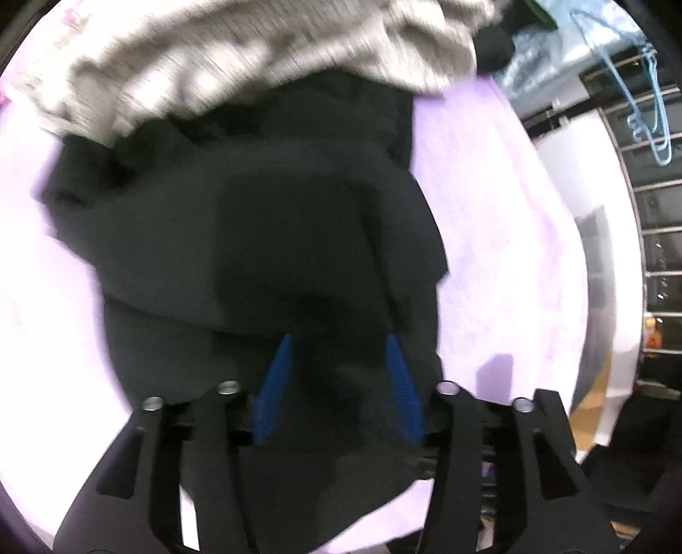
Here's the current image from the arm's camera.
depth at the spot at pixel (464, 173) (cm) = 26.2
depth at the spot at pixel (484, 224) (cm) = 26.4
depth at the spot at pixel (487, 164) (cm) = 26.6
